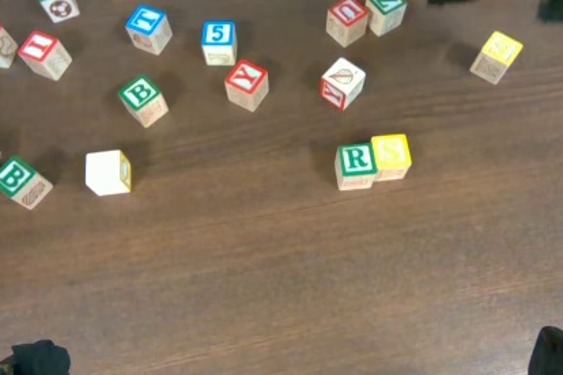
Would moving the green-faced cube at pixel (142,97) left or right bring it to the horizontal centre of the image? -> Right
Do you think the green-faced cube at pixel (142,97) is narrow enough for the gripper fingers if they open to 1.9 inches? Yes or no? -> Yes
